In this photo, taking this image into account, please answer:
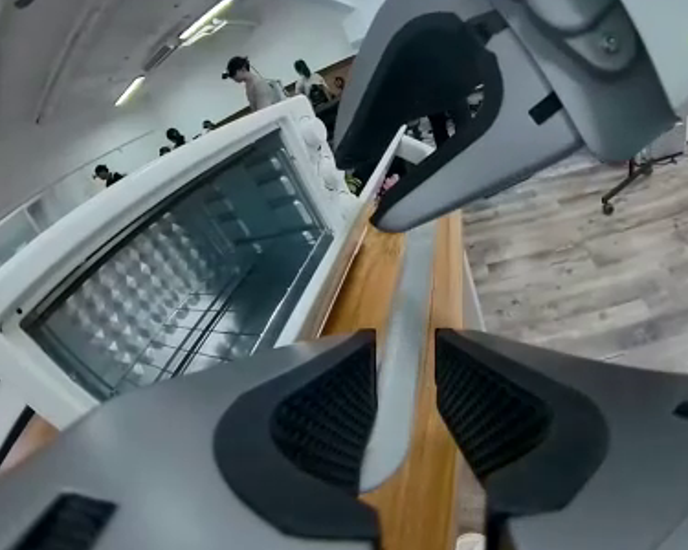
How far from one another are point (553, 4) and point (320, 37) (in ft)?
16.458

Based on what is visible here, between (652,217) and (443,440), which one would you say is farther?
(652,217)

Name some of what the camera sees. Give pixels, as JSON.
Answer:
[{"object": "door handle", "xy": [408, 286]}]

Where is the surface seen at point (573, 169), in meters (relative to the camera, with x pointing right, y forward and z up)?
(1.515, 1.346, 0.633)

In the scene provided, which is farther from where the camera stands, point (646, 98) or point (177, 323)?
point (177, 323)

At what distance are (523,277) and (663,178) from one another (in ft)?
3.619

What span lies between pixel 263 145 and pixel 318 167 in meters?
0.079

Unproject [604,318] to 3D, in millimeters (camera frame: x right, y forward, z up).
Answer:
(913, 759, -222)

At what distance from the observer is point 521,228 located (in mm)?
1285

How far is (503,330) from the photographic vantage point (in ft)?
3.256

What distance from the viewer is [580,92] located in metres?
0.058

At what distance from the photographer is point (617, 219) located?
93.9 centimetres

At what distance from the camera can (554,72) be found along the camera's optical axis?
6.1 centimetres

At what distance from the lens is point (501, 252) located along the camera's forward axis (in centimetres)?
126.1

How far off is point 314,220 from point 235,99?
5392mm

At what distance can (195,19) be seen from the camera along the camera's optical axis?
294.6 cm

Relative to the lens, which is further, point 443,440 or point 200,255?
point 200,255

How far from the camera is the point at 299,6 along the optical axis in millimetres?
3105
